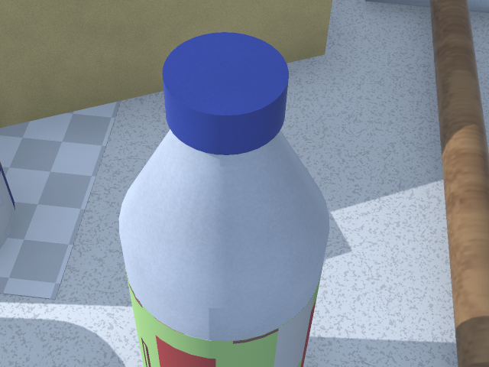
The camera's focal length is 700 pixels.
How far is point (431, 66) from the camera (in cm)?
45.6
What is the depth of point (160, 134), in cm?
41.0
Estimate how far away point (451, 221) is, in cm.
35.2
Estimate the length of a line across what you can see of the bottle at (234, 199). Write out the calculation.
Real size ≈ 5.9 cm
Endpoints: (124, 199), (324, 199)
Apparent size = 324 - 124 = 200 px
